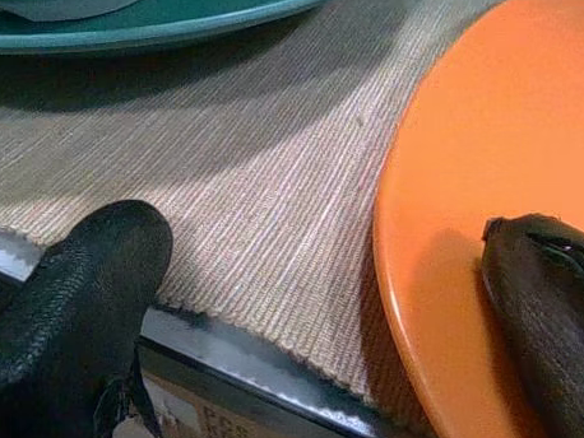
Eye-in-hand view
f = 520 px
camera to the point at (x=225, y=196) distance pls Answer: From where the picture was taken, the point at (x=225, y=196) is about 121 mm away.
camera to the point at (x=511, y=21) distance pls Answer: From where the picture was taken, the point at (x=511, y=21) is about 150 mm away.
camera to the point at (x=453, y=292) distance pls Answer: From where the picture was taken, the point at (x=453, y=292) is about 96 mm away.
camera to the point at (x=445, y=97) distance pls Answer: From where the picture was taken, the point at (x=445, y=97) is about 127 mm away.
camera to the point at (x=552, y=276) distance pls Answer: From where the picture was taken, the point at (x=552, y=276) is about 78 mm away.
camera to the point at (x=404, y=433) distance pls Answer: From where the picture was taken, the point at (x=404, y=433) is about 95 mm away.
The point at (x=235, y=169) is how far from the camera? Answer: The point at (x=235, y=169) has a depth from the camera of 127 mm.
